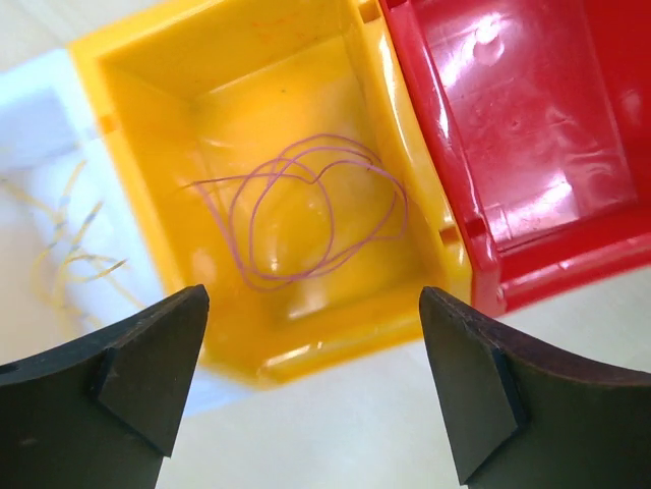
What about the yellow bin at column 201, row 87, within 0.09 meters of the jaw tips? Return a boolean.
false

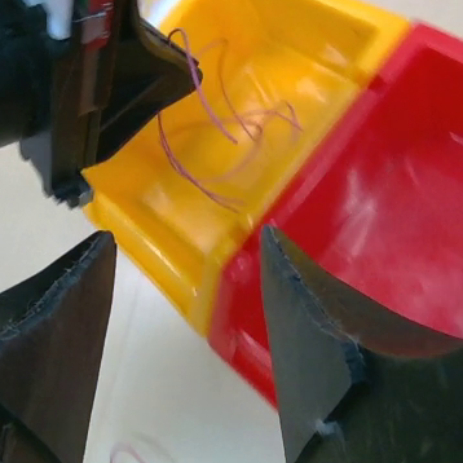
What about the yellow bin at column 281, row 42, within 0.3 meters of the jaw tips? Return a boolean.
true

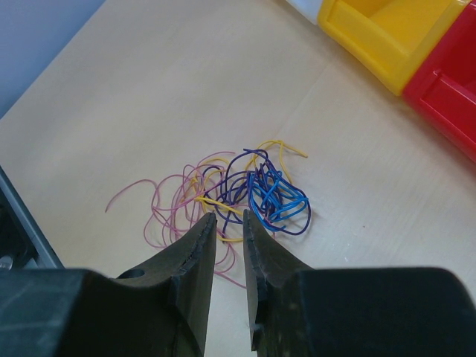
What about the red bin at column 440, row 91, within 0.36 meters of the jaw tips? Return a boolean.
true

